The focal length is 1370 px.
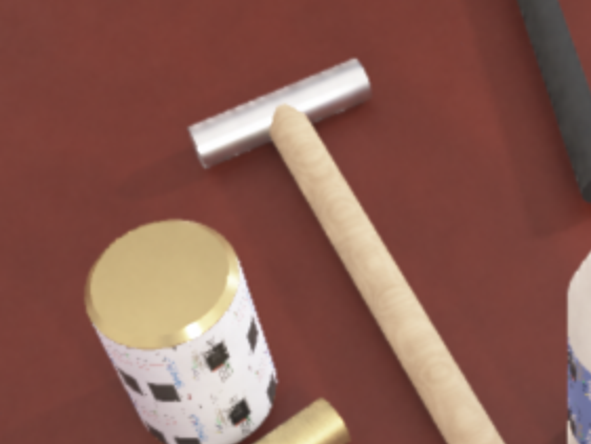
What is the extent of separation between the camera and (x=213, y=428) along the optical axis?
699 millimetres

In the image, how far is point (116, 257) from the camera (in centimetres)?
66.8

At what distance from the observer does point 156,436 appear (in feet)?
2.369

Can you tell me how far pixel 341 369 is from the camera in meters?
0.739

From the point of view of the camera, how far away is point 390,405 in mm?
720

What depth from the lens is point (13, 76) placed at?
914mm

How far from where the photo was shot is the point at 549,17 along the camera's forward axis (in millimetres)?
837

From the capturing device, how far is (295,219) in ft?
2.643

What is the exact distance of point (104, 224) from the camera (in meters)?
0.826
